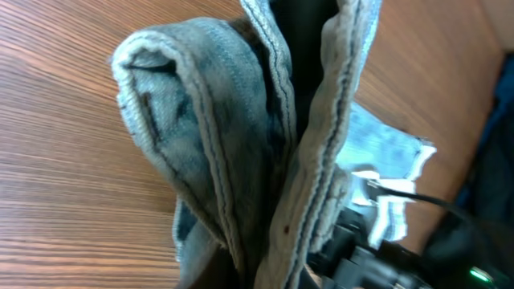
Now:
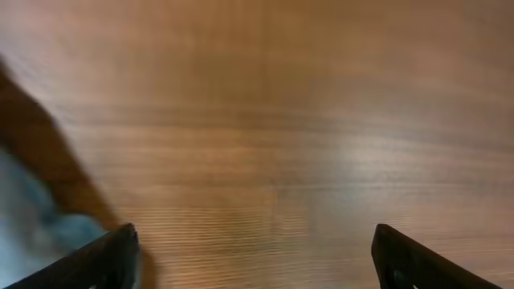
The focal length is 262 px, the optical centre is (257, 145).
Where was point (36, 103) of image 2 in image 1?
out of view
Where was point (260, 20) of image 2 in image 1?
out of view
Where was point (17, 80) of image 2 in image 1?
out of view
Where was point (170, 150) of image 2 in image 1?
out of view
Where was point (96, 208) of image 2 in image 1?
out of view
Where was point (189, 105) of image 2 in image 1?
out of view
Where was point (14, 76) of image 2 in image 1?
out of view
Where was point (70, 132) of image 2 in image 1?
out of view
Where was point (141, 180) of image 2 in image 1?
out of view
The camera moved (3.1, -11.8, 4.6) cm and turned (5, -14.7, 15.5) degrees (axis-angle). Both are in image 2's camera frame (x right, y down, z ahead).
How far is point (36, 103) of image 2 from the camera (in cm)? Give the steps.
Same point in image 1: out of view, so can't triangulate
Depth ≈ 16.1 cm
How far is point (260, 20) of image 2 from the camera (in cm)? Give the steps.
Same point in image 1: out of view, so can't triangulate
Depth ≈ 20.7 cm
